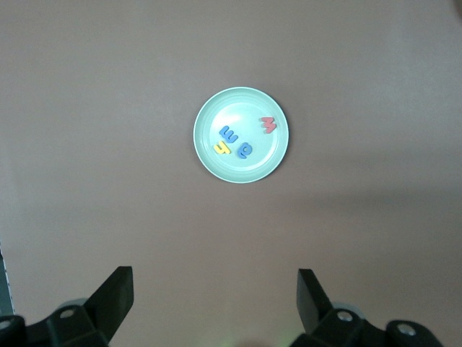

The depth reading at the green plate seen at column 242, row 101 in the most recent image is 585 mm.
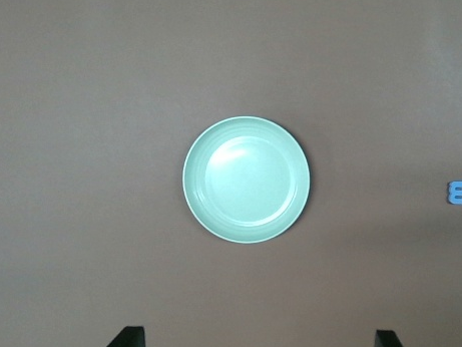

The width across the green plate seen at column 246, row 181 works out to 201 mm.
